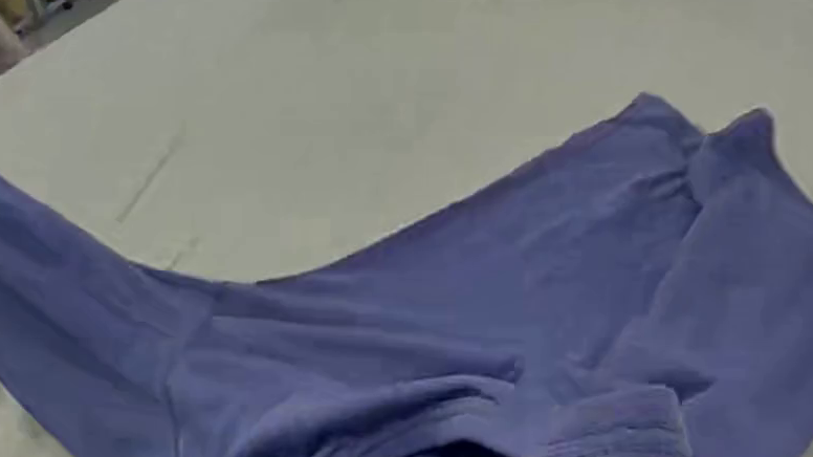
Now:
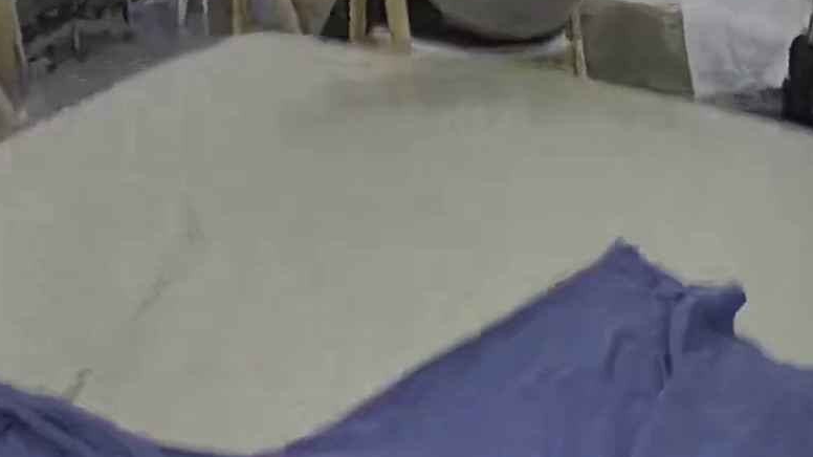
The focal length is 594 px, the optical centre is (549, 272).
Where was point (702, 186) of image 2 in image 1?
[733, 41]
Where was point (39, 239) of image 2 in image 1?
[40, 152]
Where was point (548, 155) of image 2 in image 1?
[566, 17]
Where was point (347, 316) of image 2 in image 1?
[345, 182]
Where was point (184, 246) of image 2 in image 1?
[182, 135]
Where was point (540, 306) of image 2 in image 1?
[554, 160]
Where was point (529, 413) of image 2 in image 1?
[540, 269]
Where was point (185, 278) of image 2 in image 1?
[181, 165]
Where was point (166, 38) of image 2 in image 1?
out of view
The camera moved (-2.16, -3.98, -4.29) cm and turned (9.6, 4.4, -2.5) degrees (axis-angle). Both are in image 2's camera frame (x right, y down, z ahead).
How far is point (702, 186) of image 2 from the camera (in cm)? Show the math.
In image 1: (733, 41)
Lens distortion: too large to triangulate
Depth ≈ 73.1 cm
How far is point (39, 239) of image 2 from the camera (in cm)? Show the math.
In image 1: (40, 152)
Lens distortion: too large to triangulate
Depth ≈ 49.3 cm
